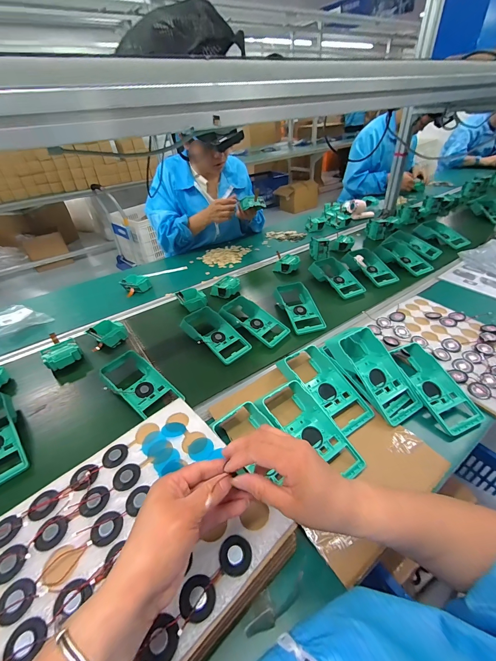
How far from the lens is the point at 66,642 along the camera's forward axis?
18.3cm

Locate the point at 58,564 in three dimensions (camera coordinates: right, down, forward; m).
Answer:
(-0.200, 0.247, 0.301)

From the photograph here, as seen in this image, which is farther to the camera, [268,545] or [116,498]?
[116,498]

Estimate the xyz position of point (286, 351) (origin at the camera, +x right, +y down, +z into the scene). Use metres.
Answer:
(0.091, 0.049, 0.674)

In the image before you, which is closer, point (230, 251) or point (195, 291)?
point (195, 291)

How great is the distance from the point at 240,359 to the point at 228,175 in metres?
0.86

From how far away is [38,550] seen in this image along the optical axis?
313mm

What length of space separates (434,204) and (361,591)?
1.66 meters

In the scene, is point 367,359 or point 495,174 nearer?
point 367,359

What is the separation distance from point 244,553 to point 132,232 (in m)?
2.66

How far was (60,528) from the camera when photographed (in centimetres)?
32.8

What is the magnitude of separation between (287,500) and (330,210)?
1445 mm

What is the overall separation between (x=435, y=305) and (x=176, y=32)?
2.605 ft

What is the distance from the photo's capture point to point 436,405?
1.655ft

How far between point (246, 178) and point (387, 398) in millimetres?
1106

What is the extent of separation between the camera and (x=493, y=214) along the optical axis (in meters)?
1.31

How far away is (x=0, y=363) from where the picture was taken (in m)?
0.69

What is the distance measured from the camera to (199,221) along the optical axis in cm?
111.5

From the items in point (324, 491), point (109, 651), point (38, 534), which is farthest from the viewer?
point (38, 534)

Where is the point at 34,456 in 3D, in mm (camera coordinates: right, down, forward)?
(-379, 224, 506)

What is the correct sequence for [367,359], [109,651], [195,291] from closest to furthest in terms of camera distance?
[109,651], [367,359], [195,291]

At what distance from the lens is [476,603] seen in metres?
0.26

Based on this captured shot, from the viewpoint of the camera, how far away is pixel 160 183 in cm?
110.7
